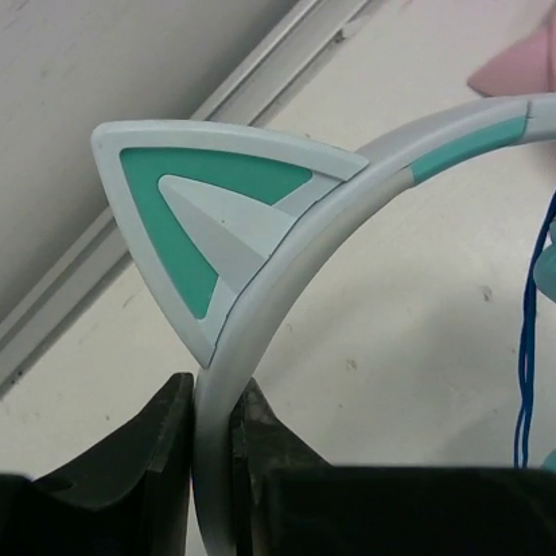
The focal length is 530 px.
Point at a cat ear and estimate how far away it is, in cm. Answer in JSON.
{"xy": [206, 195], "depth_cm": 10.5}
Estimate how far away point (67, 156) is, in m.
0.376
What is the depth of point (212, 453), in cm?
11.7
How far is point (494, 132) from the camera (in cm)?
9.8
